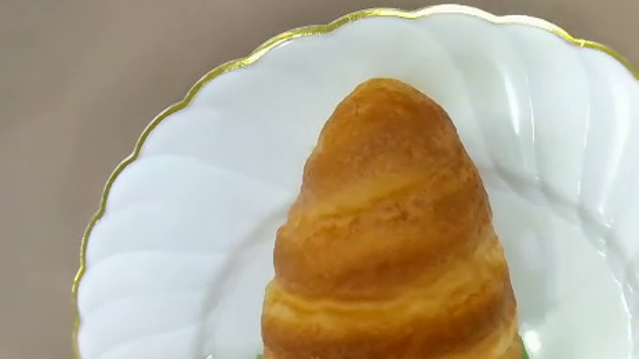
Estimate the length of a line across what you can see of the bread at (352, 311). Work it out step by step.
True size: about 5.6 cm
Edge pixels: (262, 308), (516, 317)
Apparent size = sqrt((516 - 262)^2 + (317 - 308)^2) = 254 px
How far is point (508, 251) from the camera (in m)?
0.13
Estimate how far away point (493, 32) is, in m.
0.10
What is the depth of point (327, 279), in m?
0.10
